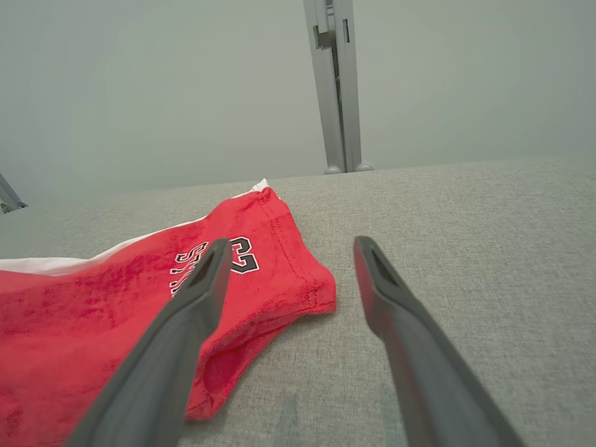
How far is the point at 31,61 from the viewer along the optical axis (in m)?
0.63

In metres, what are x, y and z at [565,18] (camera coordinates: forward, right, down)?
(0.442, 0.391, -0.299)

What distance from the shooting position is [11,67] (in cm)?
64.3

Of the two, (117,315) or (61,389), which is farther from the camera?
(117,315)

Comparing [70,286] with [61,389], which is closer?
[61,389]

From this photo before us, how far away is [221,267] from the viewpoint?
0.299ft

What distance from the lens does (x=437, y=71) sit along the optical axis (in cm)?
51.8

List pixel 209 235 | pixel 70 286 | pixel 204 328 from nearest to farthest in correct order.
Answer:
pixel 204 328, pixel 70 286, pixel 209 235

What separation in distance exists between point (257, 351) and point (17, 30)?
864 millimetres

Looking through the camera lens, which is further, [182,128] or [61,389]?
[182,128]

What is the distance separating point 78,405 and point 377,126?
59.2cm

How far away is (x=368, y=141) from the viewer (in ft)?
2.02

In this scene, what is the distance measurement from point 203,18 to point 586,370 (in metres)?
0.66

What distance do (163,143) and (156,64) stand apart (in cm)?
17.0

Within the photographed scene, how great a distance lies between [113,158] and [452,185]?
775 millimetres

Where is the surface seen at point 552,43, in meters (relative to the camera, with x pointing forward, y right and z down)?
(0.463, 0.385, -0.272)

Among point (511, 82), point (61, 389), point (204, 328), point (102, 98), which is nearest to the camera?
point (204, 328)

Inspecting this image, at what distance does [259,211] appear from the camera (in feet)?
0.83

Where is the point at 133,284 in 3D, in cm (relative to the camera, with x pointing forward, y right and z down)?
(19.9, -11.0, 4.1)

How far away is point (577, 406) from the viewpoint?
0.13 meters

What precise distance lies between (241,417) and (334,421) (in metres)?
0.05

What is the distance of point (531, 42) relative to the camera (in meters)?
0.47

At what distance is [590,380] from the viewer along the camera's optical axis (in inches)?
5.42
